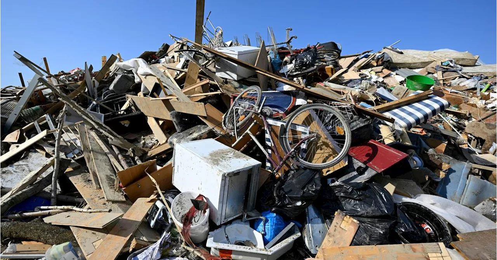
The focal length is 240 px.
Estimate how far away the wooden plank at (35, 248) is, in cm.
257.4
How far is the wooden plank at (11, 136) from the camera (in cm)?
474.2
